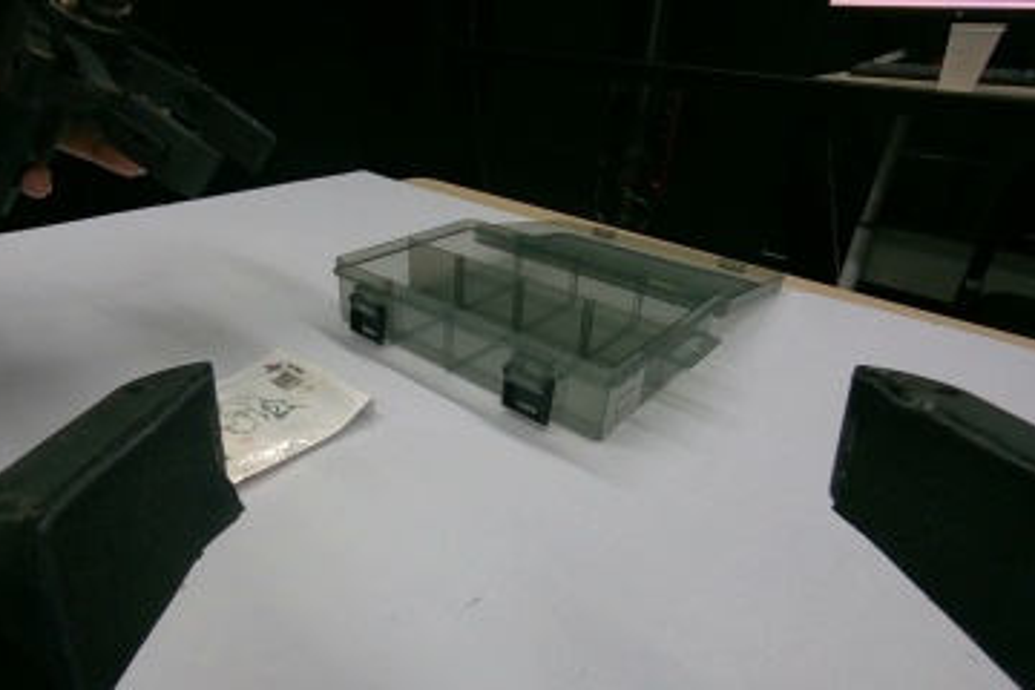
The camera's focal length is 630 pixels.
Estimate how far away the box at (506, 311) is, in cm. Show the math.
Actual size: about 21.2 cm
Opposite edges: (338, 269), (698, 359)
Apparent size = sqrt((698 - 338)^2 + (359 - 269)^2) = 371 px
Depth = focal length * actual size / apparent size = 630 * 21.2 / 371 = 36.0 cm
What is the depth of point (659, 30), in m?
1.738
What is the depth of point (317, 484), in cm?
26.5
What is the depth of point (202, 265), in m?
0.482
